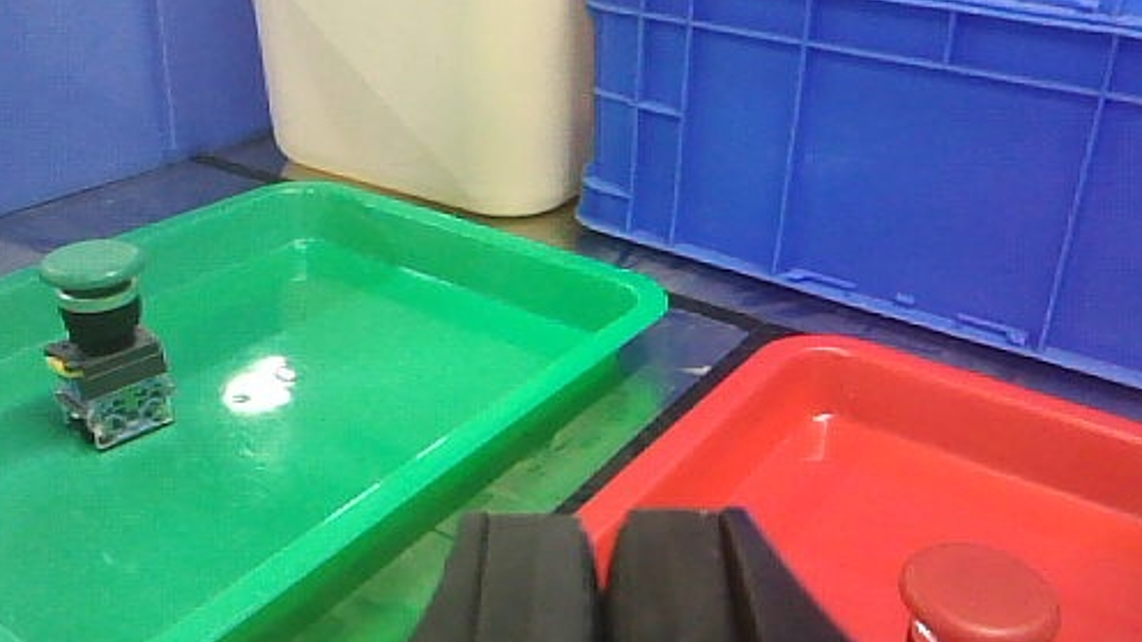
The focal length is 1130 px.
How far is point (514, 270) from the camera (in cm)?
57.2
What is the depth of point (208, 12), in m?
0.736
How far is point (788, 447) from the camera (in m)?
0.467
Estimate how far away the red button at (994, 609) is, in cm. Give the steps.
Physical size ≈ 3.4 cm
Opposite edges: (910, 609), (1057, 609)
Size in the image = 1057 - 910 = 147 px
Distance from the camera = focal length × physical size / size in the image = 1130 × 3.4 / 147 = 26.1 cm
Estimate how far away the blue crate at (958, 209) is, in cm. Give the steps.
Physical size ≈ 15.6 cm
Opposite edges: (939, 328), (991, 11)
Size in the image = √((991 - 939)² + (328 - 11)²) = 321 px
Distance from the camera = focal length × physical size / size in the image = 1130 × 15.6 / 321 = 54.9 cm
